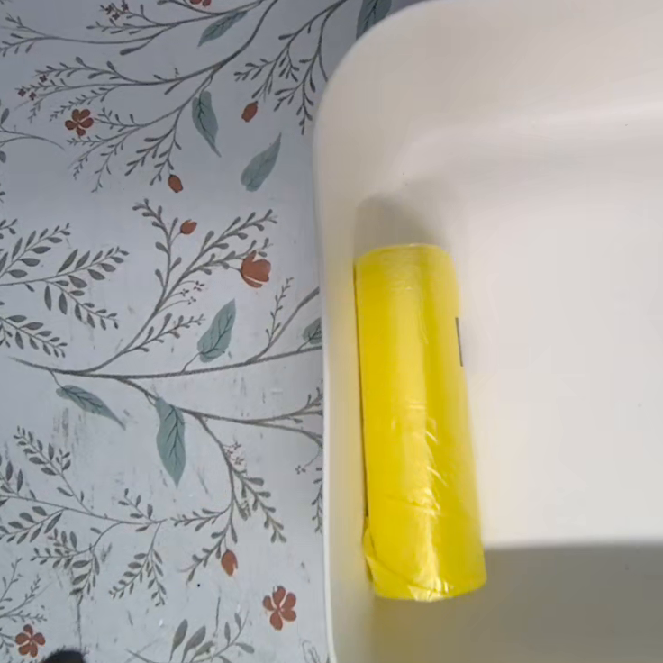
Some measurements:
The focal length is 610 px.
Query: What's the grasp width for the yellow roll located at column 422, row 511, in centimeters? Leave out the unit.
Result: 4.2
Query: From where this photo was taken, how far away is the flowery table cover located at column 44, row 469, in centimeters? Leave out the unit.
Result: 30.4
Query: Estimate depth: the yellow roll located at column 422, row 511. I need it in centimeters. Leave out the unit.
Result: 22.8
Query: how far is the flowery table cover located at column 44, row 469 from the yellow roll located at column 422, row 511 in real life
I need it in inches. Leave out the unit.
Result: 7.9
